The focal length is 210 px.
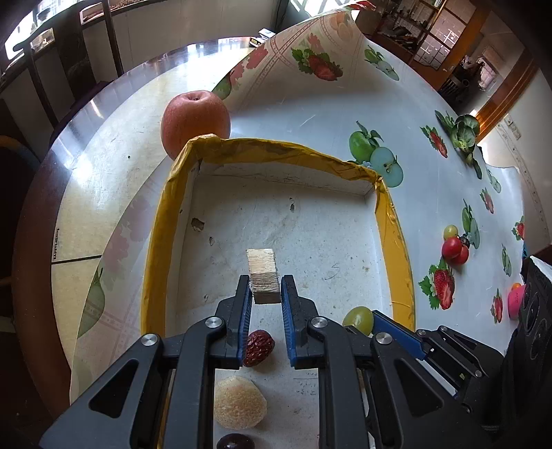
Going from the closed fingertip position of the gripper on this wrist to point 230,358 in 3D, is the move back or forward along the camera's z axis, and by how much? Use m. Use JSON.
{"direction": "back", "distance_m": 0.065}

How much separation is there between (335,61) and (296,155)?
0.252 m

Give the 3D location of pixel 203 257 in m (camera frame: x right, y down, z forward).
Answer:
(-0.048, 0.024, 0.159)

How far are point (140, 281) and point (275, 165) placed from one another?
0.500 feet

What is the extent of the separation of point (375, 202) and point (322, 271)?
9.0 centimetres

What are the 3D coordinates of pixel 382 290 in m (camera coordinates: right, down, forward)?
(0.111, 0.061, 0.175)

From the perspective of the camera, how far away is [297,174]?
0.635ft

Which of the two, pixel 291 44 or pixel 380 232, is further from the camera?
pixel 291 44

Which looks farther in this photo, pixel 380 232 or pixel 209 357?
pixel 380 232

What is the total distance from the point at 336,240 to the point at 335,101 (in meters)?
0.202

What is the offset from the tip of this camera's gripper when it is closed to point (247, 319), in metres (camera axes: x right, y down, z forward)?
(-0.008, 0.008, -0.038)

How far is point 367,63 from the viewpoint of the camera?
28.2 centimetres

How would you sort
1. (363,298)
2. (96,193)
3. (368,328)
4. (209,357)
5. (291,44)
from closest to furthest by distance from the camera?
1. (209,357)
2. (368,328)
3. (363,298)
4. (96,193)
5. (291,44)

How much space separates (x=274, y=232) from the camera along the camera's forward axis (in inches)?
7.10

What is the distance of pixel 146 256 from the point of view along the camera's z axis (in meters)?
0.157

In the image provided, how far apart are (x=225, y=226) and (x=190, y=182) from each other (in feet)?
0.150

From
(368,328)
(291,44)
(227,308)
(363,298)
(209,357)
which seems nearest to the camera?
(209,357)

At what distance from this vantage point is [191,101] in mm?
151

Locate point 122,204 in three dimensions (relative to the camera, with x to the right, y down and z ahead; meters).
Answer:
(-0.160, -0.025, 0.199)

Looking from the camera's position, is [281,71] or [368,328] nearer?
[368,328]

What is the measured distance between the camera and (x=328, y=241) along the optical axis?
187 millimetres

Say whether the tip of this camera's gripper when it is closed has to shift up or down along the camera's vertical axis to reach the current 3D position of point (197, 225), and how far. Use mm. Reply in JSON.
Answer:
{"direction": "up", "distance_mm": 36}

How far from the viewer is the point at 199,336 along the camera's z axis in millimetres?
69

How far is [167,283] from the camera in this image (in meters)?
0.127

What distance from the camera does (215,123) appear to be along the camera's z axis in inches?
6.44

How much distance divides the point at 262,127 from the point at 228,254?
15.1 cm

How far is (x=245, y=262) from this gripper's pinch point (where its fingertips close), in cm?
3.9
